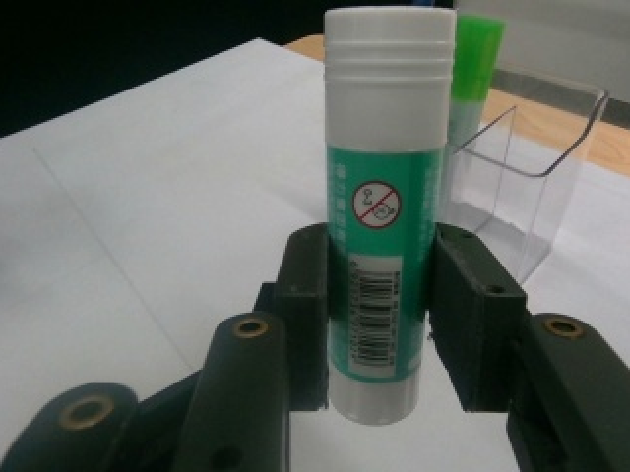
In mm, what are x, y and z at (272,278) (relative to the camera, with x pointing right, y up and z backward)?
(-26, -26, -266)

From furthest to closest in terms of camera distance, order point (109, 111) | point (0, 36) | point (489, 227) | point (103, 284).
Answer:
point (0, 36) → point (109, 111) → point (103, 284) → point (489, 227)

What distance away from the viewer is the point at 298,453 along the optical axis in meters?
0.190

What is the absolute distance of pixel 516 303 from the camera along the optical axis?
2.78 inches

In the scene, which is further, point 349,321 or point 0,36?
point 0,36

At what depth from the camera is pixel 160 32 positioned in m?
1.117

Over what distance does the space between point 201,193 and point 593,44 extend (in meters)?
1.547

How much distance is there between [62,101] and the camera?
1.061 m

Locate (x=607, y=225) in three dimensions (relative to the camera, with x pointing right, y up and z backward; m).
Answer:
(0.186, 0.007, -0.260)

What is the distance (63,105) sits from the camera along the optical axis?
1071 millimetres

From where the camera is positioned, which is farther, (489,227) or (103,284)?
(103,284)

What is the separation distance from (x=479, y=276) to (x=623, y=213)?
0.840ft

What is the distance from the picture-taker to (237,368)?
0.200 feet

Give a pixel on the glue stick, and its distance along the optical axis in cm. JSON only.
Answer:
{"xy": [388, 209], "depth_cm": 8.3}

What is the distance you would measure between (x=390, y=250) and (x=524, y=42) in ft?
5.761

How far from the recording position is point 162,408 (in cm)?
6.5

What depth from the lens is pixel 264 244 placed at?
28.9cm

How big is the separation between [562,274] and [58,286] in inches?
12.30
